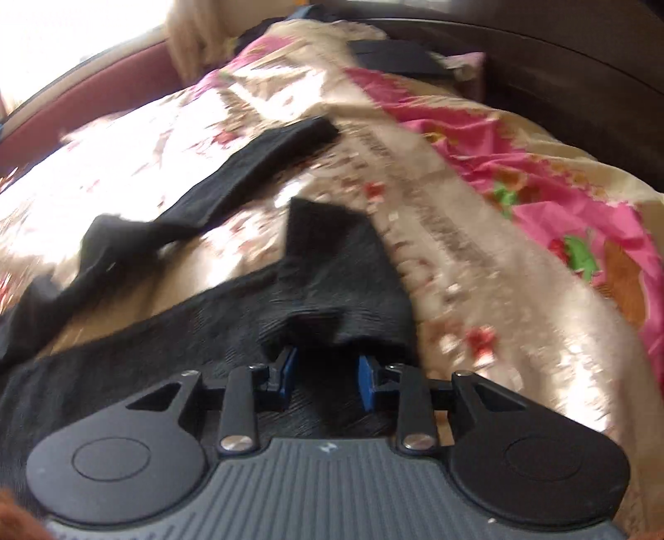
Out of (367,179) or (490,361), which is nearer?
(490,361)

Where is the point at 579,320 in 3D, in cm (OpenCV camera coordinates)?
(16.2, 2.5, 14.9)

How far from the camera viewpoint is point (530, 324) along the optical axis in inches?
6.33

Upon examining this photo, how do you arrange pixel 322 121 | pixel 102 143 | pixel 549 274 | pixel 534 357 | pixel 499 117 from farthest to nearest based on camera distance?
pixel 102 143 → pixel 322 121 → pixel 499 117 → pixel 549 274 → pixel 534 357

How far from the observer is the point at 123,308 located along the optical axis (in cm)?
23.6

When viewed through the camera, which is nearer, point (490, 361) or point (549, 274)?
point (490, 361)

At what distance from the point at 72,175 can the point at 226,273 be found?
67.9 centimetres

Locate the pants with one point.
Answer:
[332,266]

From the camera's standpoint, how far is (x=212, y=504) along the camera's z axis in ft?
0.13

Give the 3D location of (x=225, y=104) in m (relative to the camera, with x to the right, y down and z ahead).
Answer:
(-0.218, -0.373, 0.555)

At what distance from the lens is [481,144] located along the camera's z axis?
29.6cm

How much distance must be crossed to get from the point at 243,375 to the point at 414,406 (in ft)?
0.16

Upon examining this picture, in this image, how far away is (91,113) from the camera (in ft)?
4.50

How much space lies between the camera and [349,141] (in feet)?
1.14

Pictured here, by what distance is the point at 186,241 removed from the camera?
0.28 metres

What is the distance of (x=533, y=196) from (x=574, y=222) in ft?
0.15

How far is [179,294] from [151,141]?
480 mm

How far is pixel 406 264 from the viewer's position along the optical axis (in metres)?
0.22
